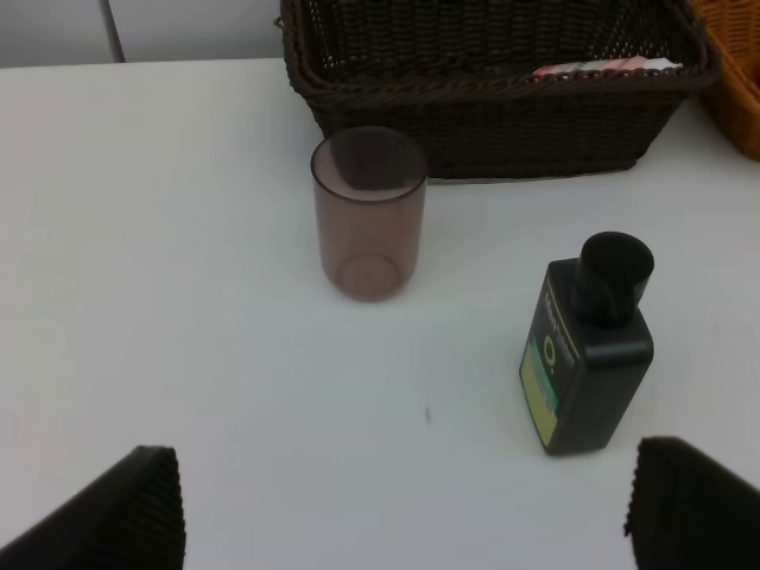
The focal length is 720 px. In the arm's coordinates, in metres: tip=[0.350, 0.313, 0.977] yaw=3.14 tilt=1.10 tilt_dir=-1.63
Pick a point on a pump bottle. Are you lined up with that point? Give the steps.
Pump bottle: pixel (589, 344)
Where the gripper would land, going straight down: below the image
Gap right in the image ≈ 0.108 m
Gap up in the image ≈ 0.137 m
Image right, in the arm's axes = (cos(yaw), sin(yaw)) = (cos(3.14), sin(3.14)) = (-1.000, 0.002)
Image up, in the arm's axes = (-sin(yaw), cos(yaw)) = (-0.002, -1.000)
Move = gap right · image right + gap up · image up = 0.108 · (-1.000, 0.002) + 0.137 · (-0.002, -1.000) = (-0.108, -0.137) m
New position = tip + move = (0.350, 0.313) + (-0.108, -0.137) = (0.242, 0.176) m
Distance to move = √((-0.108)² + (-0.137)²) = 0.174 m
Lined up (within 0.02 m)? 0.174 ≥ 0.02, so no
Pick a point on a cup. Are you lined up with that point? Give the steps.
Cup: pixel (367, 215)
Where the gripper would land, going straight down: below the image
Gap right in the image ≈ 0.007 m
Gap up in the image ≈ 0.236 m
Image right, in the arm's axes = (cos(yaw), sin(yaw)) = (cos(3.14), sin(3.14)) = (-1.000, 0.002)
Image up, in the arm's axes = (-sin(yaw), cos(yaw)) = (-0.002, -1.000)
Move = gap right · image right + gap up · image up = 0.007 · (-1.000, 0.002) + 0.236 · (-0.002, -1.000) = (-0.007, -0.236) m
New position = tip + move = (0.350, 0.313) + (-0.007, -0.236) = (0.343, 0.077) m
Distance to move = √((-0.007)² + (-0.236)²) = 0.236 m
Lined up (within 0.02 m)? 0.236 ≥ 0.02, so no
